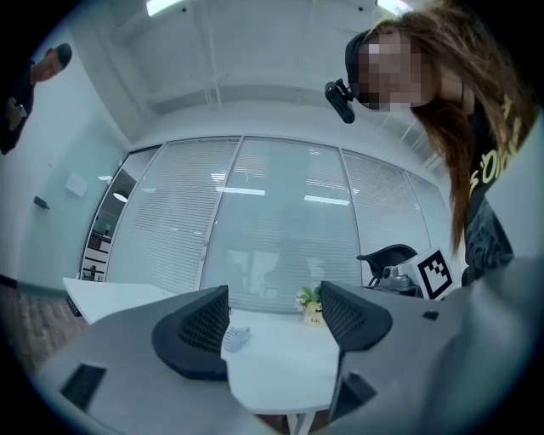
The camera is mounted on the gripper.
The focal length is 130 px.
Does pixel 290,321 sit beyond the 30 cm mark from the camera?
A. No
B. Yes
B
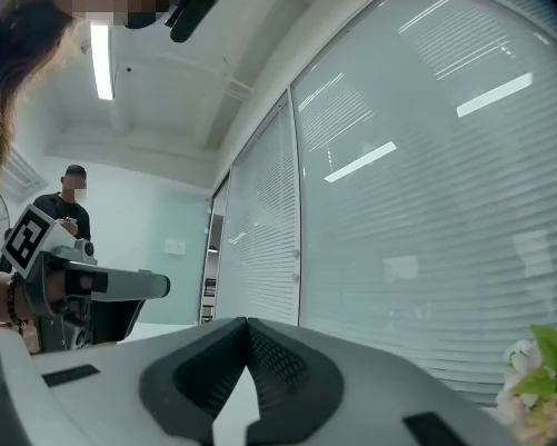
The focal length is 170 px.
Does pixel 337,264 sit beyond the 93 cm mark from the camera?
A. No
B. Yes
A
